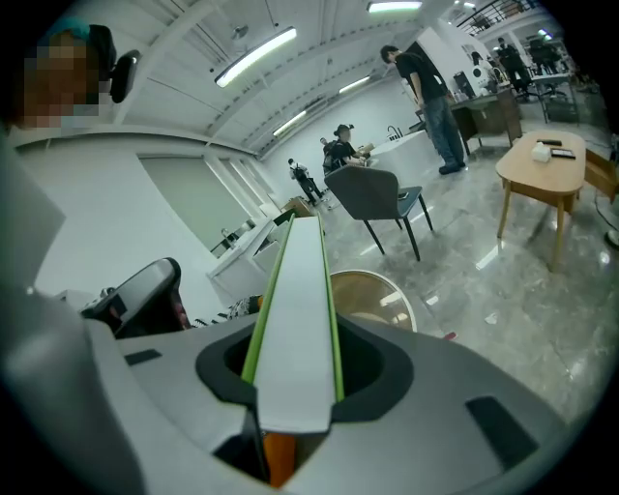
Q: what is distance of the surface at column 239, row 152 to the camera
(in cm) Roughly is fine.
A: 363 centimetres.
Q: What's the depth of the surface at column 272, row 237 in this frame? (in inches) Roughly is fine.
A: 67 inches.
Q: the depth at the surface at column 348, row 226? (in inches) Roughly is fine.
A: 82 inches.
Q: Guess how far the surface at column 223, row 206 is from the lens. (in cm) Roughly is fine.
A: 228 centimetres.
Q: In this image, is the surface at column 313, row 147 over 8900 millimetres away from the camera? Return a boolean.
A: False
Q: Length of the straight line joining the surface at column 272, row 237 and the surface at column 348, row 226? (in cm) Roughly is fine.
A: 110 centimetres.
